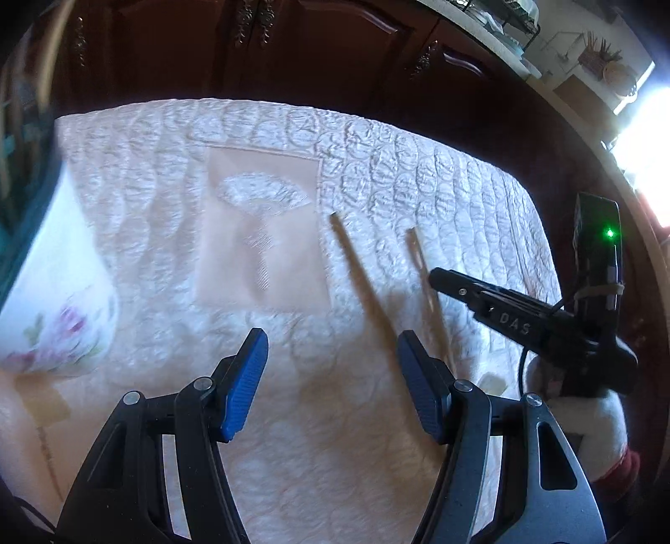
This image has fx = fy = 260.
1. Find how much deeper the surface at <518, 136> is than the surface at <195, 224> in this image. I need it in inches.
16
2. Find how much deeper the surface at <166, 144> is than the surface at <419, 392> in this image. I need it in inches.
3
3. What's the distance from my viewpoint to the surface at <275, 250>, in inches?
7
